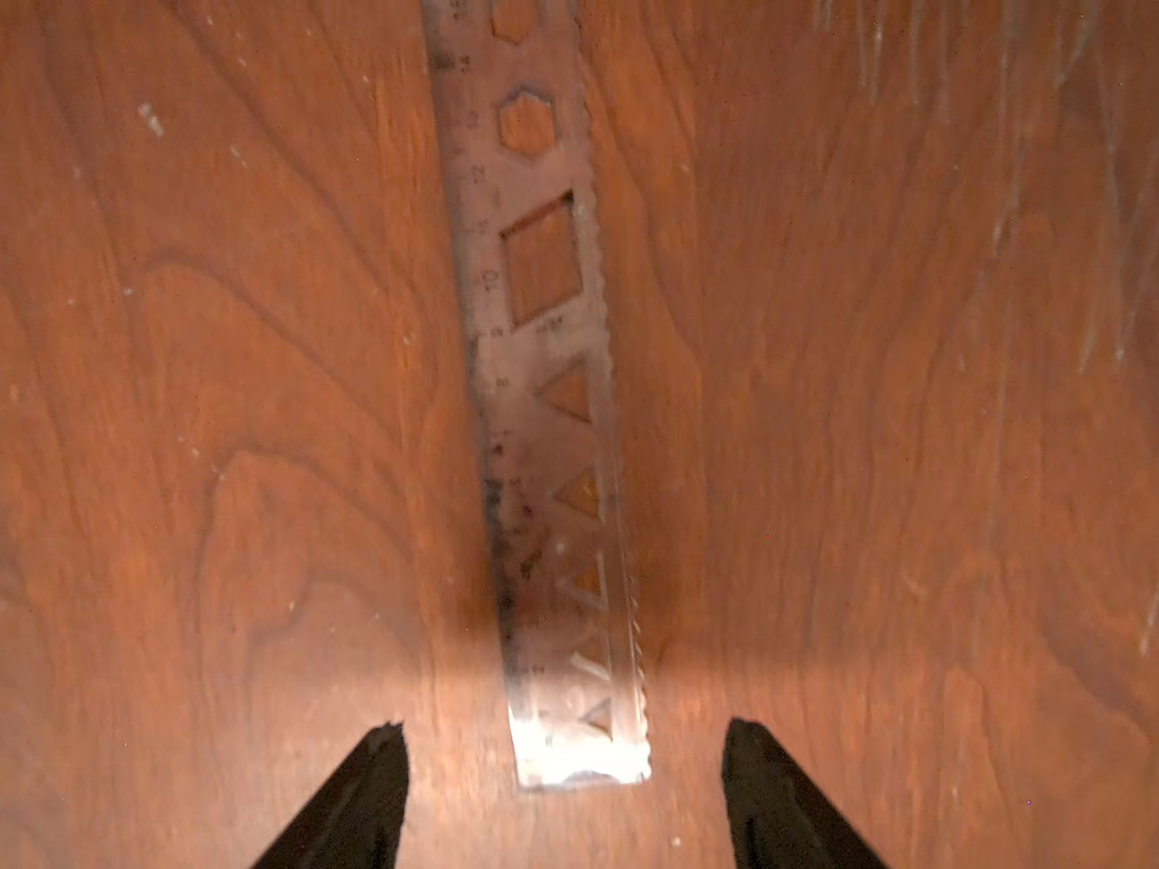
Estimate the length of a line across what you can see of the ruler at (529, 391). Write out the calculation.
Actual size ≈ 3.0 cm
Opposite edges: (474, 398), (611, 381)
Size in pixels = sqrt((611 - 474)^2 + (398 - 381)^2) = 138 px
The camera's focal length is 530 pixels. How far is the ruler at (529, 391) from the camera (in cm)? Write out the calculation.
Distance from the camera = focal length * actual size / size in pixels = 530 * 3.0 / 138 = 11.5 cm
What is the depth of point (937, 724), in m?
0.124
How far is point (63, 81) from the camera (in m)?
0.105
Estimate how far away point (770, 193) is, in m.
0.111
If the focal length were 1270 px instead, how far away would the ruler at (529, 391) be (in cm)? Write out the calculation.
Distance from the camera = focal length * actual size / size in pixels = 1270 * 3.0 / 138 = 27.6 cm
